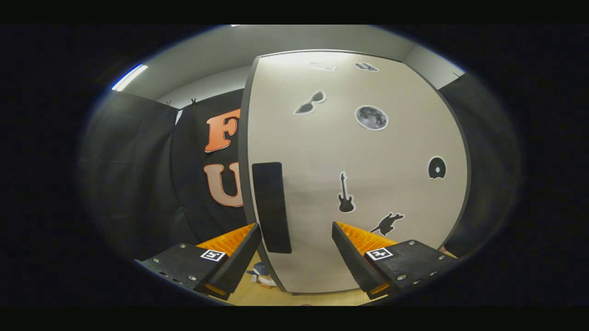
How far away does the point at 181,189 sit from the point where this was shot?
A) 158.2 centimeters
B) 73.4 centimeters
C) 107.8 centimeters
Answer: B
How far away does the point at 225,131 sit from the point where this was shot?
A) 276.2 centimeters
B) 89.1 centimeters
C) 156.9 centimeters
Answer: B
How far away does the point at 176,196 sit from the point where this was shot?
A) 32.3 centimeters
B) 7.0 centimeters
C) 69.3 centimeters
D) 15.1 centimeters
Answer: C
